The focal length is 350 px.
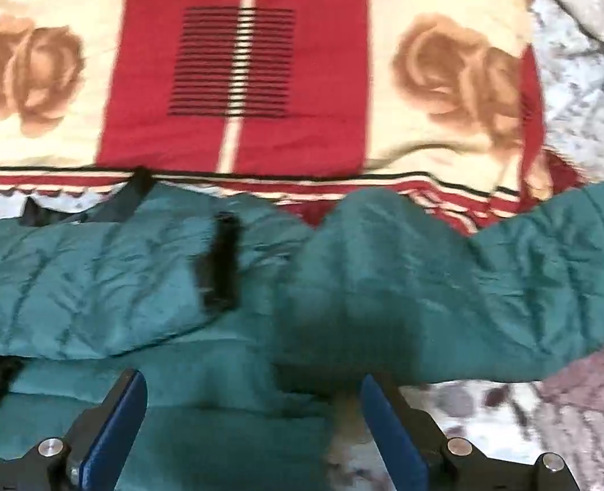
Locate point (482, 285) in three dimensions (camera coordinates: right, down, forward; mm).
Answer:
(153, 29, 268)

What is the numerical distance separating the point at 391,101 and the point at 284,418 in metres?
0.32

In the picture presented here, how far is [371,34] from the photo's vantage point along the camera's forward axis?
335 mm

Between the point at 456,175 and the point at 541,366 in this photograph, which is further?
the point at 456,175

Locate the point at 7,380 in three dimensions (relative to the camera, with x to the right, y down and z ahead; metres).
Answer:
(-0.188, 0.083, 0.156)

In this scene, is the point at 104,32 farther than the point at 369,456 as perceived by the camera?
Yes

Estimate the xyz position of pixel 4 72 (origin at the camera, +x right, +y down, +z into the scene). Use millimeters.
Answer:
(-354, -236, 285)

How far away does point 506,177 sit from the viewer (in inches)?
12.94

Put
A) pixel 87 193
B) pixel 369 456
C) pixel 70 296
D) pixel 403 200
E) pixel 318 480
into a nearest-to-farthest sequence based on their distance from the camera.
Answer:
pixel 318 480 < pixel 369 456 < pixel 70 296 < pixel 403 200 < pixel 87 193

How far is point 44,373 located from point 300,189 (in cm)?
28.3

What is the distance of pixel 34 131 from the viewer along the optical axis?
1.007 feet

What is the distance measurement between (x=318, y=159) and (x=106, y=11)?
0.977 feet

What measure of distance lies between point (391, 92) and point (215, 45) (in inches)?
7.43

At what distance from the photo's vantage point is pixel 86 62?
303 mm

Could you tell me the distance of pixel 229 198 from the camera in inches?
12.95

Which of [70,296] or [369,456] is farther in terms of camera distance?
[70,296]

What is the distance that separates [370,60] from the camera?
1.113 feet

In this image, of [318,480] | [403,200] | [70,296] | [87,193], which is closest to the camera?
[318,480]

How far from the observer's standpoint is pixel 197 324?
0.634ft

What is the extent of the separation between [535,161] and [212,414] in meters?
0.39

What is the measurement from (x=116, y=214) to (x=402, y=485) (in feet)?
1.07

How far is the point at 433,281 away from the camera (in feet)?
0.73

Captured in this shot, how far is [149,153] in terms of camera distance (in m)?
0.33
